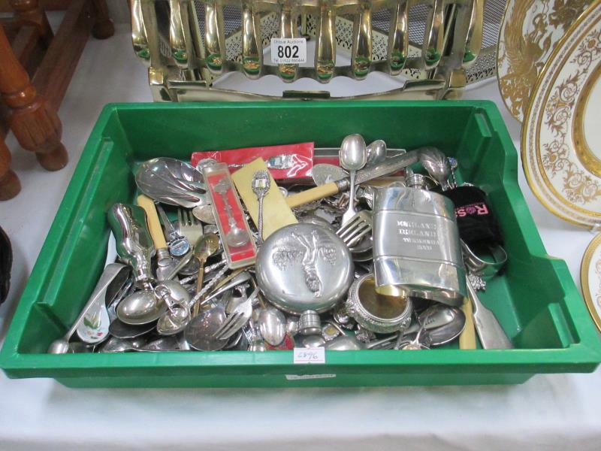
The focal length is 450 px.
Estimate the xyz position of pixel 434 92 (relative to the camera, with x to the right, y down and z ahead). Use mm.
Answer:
(199, -198, 669)

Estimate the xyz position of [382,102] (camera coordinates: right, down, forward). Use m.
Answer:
(0.12, -0.17, 0.64)

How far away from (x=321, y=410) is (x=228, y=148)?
40cm

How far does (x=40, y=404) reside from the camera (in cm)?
49

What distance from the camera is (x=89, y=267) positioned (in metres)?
0.55

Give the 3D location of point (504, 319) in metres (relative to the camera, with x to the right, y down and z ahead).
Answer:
(0.25, 0.11, 0.54)

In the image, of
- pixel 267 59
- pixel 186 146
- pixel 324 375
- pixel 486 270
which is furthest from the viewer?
pixel 267 59

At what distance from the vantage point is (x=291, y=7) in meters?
0.57

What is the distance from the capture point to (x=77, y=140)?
2.59 ft

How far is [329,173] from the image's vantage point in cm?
65

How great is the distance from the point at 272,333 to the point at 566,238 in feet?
1.41

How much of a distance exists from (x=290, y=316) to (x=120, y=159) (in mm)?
332

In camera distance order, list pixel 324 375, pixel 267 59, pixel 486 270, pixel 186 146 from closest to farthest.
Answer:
pixel 324 375, pixel 486 270, pixel 186 146, pixel 267 59

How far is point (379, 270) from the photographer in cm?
49

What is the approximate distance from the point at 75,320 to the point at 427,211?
43cm

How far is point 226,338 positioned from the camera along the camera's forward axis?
1.62ft

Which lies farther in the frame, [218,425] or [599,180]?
[599,180]

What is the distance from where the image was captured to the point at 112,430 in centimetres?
47

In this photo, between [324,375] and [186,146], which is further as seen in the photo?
[186,146]

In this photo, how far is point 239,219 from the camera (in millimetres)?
588

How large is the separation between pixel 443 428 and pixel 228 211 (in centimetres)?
36

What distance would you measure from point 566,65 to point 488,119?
0.11 metres

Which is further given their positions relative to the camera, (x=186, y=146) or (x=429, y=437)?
(x=186, y=146)
